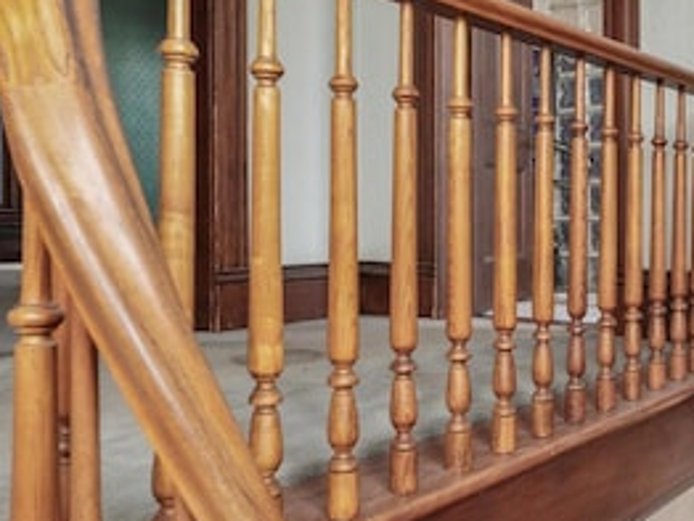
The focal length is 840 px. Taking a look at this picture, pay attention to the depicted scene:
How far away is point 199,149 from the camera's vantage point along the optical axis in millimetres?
3166

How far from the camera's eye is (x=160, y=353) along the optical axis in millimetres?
641

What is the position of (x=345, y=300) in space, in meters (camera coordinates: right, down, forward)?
(0.00, 0.05, 1.14)

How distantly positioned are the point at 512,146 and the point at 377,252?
2124 millimetres

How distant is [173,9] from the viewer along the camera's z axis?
0.92 m

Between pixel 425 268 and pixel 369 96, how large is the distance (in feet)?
2.55

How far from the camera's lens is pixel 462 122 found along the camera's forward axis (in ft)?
4.45

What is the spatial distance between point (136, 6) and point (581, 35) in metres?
5.57

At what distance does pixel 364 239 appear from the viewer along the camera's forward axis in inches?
143

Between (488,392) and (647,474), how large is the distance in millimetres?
452

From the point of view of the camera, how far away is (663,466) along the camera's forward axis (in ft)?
6.33

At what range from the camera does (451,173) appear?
1388mm

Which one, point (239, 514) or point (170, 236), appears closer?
point (239, 514)

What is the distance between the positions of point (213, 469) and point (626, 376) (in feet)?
4.45

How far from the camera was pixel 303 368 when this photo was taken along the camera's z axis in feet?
7.36

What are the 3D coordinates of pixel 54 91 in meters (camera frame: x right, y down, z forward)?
(-0.21, -0.12, 0.68)

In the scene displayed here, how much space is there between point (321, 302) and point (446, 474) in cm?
228

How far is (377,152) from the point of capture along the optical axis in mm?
3599

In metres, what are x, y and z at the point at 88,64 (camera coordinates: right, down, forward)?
(-0.19, -0.15, 0.70)
